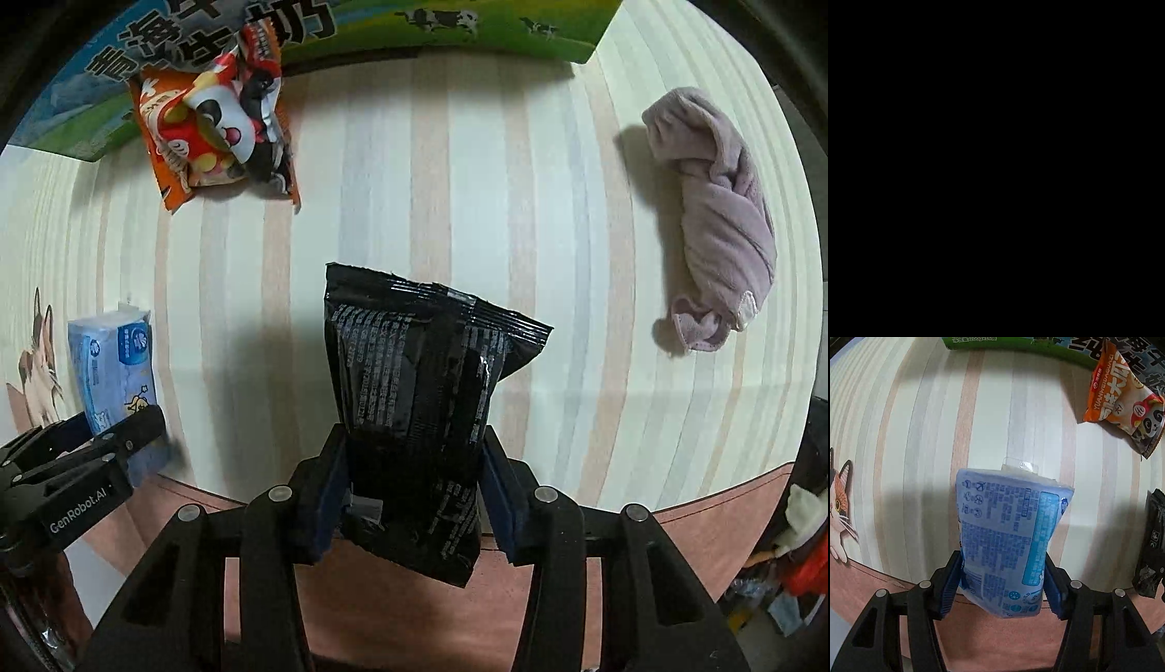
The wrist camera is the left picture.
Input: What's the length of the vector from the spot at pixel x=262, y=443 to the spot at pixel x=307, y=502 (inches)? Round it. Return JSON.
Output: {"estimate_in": 4}
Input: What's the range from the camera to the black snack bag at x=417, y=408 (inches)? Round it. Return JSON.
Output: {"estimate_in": 4}
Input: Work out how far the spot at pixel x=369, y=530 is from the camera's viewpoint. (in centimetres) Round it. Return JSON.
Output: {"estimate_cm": 10}
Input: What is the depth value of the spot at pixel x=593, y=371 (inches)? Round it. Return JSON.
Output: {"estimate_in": 5}
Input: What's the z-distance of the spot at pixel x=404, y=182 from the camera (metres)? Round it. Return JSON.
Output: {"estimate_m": 0.12}
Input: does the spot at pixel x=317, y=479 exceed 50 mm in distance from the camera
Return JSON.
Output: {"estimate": true}
